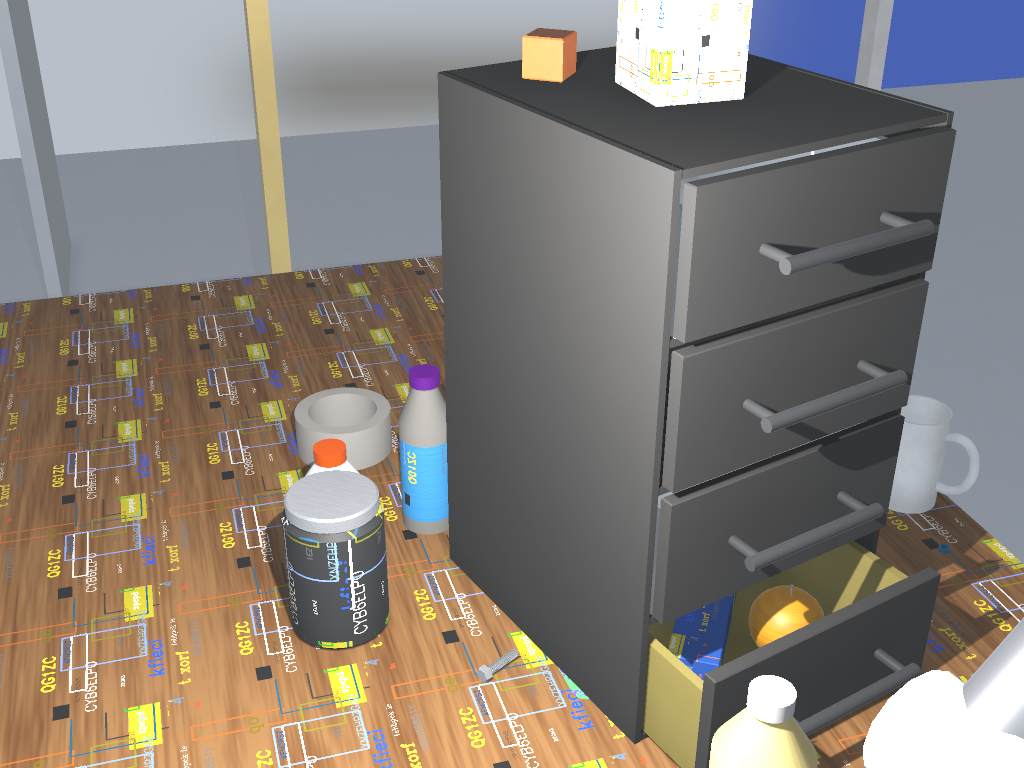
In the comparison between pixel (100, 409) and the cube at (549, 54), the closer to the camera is the cube at (549, 54).
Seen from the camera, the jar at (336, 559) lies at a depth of 101 cm.
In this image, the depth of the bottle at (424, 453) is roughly 117 cm.
